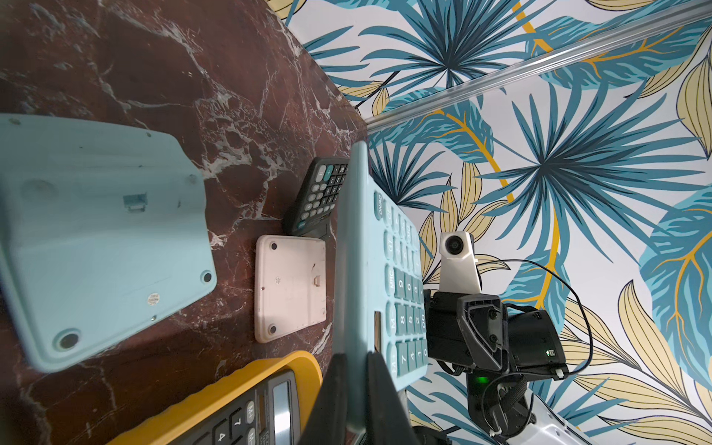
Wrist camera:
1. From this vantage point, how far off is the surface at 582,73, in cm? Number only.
64.4
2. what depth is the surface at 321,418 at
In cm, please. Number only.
6.3
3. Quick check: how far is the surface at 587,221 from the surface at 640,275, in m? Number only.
0.145
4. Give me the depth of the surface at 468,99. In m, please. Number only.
0.759
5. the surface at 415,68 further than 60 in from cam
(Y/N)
N
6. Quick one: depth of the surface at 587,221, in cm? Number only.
61.0
